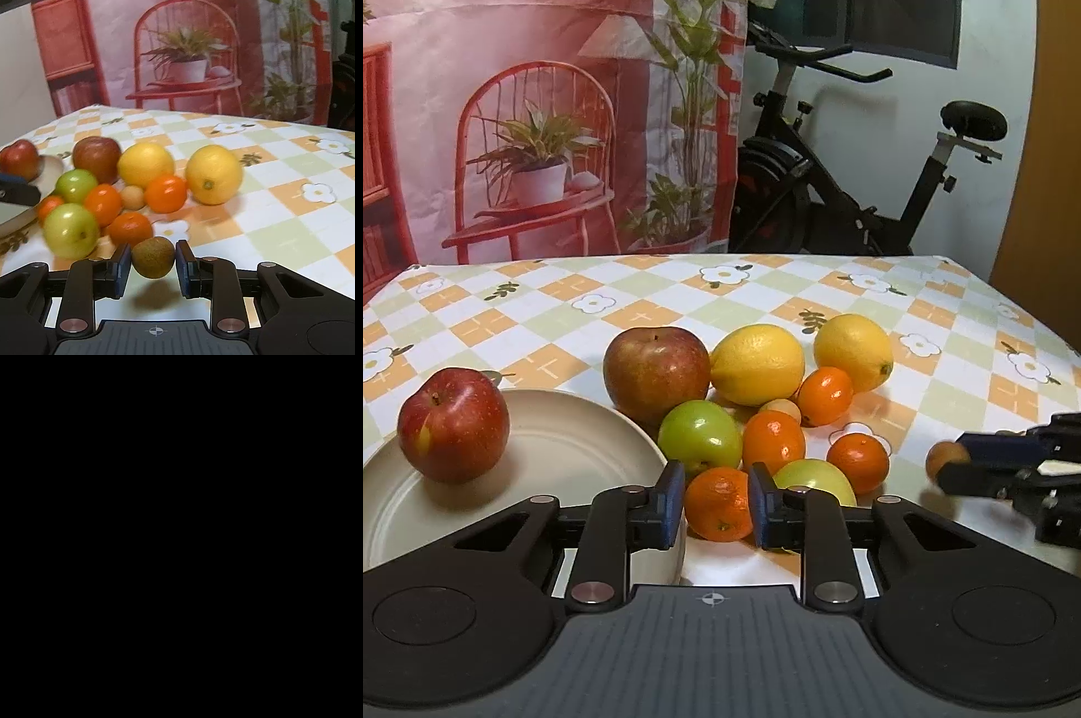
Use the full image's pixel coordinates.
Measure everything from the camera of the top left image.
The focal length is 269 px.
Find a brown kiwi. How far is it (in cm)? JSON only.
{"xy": [153, 257], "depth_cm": 13.6}
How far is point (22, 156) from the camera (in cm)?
33.4
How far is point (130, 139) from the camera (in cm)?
46.0
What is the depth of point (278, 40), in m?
0.918
